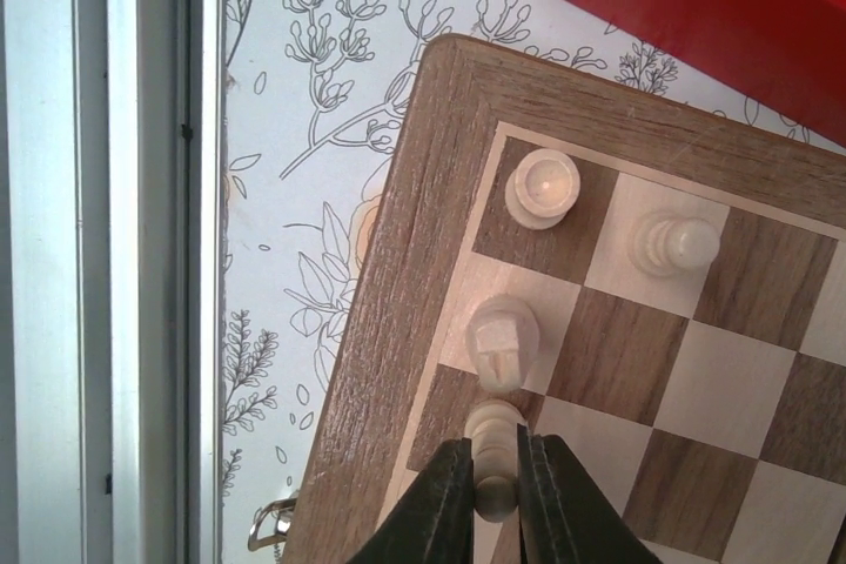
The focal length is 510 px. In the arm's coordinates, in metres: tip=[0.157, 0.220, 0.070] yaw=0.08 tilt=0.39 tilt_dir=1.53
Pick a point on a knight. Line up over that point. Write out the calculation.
Knight: pixel (503, 341)
Where the gripper would land: (505, 465)
Error right in the picture ≈ 0.000 m
Error up in the picture ≈ 0.023 m
Picture right, in the arm's axes = (cos(yaw), sin(yaw)) = (cos(0.08), sin(0.08)) = (0.997, 0.080)
Picture up, in the arm's axes = (-sin(yaw), cos(yaw)) = (-0.080, 0.997)
Move = error right × picture right + error up × picture up = 0.000 × (0.997, 0.080) + 0.023 × (-0.080, 0.997) = (-0.002, 0.023) m
New position = tip + move = (0.157, 0.220) + (-0.002, 0.023) = (0.155, 0.243) m
Distance to move = √((-0.002)² + 0.023²) = 0.023 m
Lined up to begin with (within 0.02 m)? 0.023 ≥ 0.02, so no
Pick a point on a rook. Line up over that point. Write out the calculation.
Rook: pixel (546, 189)
Where the gripper would land: (505, 465)
Error right in the picture ≈ 0.008 m
Error up in the picture ≈ 0.053 m
Picture right, in the arm's axes = (cos(yaw), sin(yaw)) = (cos(0.08), sin(0.08)) = (0.997, 0.080)
Picture up, in the arm's axes = (-sin(yaw), cos(yaw)) = (-0.080, 0.997)
Move = error right × picture right + error up × picture up = 0.008 × (0.997, 0.080) + 0.053 × (-0.080, 0.997) = (0.004, 0.053) m
New position = tip + move = (0.157, 0.220) + (0.004, 0.053) = (0.161, 0.273) m
Distance to move = √(0.004² + 0.053²) = 0.053 m
Lined up to begin with (within 0.02 m)? 0.053 ≥ 0.02, so no
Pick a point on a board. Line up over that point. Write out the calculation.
Board: pixel (382, 304)
Where the gripper would land: (505, 465)
Error right in the picture ≈ -0.031 m
Error up in the picture ≈ 0.028 m
Picture right, in the arm's axes = (cos(yaw), sin(yaw)) = (cos(0.08), sin(0.08)) = (0.997, 0.080)
Picture up, in the arm's axes = (-sin(yaw), cos(yaw)) = (-0.080, 0.997)
Move = error right × picture right + error up × picture up = -0.031 × (0.997, 0.080) + 0.028 × (-0.080, 0.997) = (-0.033, 0.025) m
New position = tip + move = (0.157, 0.220) + (-0.033, 0.025) = (0.124, 0.245) m
Distance to move = √((-0.033)² + 0.025²) = 0.041 m
Lined up to begin with (within 0.02 m)? 0.041 ≥ 0.02, so no
